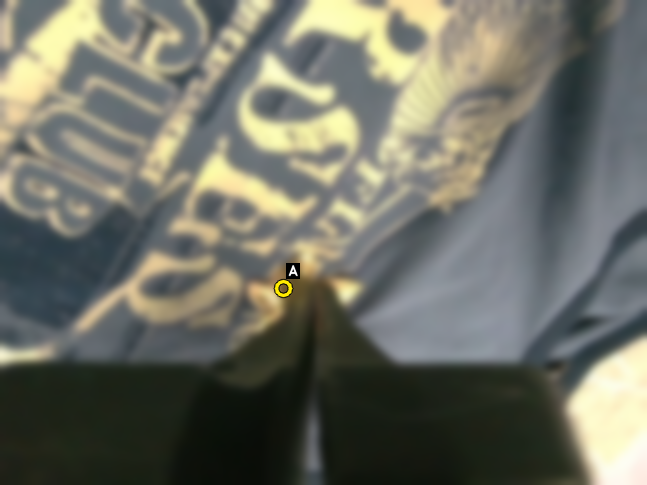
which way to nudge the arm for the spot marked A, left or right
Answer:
left
